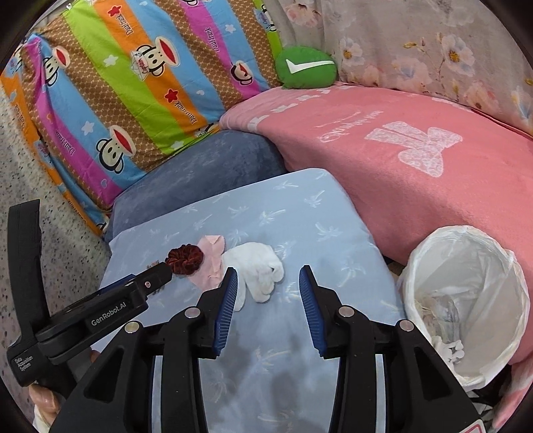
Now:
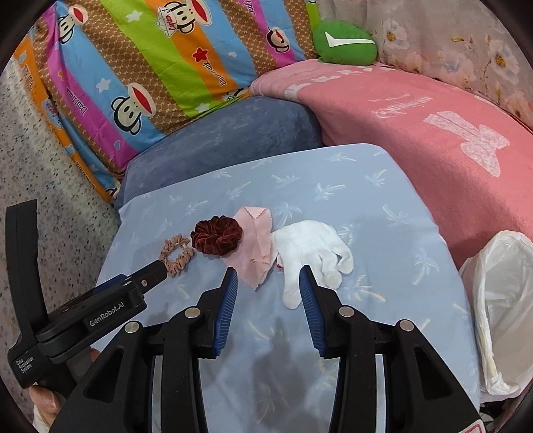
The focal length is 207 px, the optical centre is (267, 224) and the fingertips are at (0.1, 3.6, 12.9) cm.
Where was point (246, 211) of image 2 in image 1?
[206, 239]
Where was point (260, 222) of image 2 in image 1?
[216, 247]
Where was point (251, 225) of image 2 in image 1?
[210, 250]
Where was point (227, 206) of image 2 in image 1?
[193, 236]
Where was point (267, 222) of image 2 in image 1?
[221, 247]
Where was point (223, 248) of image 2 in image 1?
[188, 269]
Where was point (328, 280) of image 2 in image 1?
[263, 287]
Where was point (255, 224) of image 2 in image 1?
[212, 248]
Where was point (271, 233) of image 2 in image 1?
[221, 255]
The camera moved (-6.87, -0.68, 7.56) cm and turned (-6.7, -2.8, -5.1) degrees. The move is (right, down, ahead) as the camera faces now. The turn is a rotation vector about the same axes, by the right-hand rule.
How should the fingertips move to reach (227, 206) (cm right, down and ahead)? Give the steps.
In image 1: (193, 236)
Lens distortion: too large to triangulate
Estimated depth: about 36.3 cm
Right of the camera: about -7.2 cm
Down from the camera: about -3.1 cm
From the fingertips = (right, down, depth) - fingertips = (-7.2, -3.1, 36.3) - (0.1, 3.6, 12.9) = (-7.3, -6.7, 23.4) cm
If I closed now, would that point be between the fingertips? no
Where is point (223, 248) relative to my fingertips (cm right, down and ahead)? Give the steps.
In image 1: (188, 269)
Lens distortion: too large to triangulate
Estimated depth: about 28.2 cm
Right of the camera: about -6.2 cm
Down from the camera: about 3.4 cm
From the fingertips = (right, down, depth) - fingertips = (-6.2, 3.4, 28.2) - (0.1, 3.6, 12.9) = (-6.3, -0.2, 15.3) cm
If I closed now, would that point be between the fingertips? no
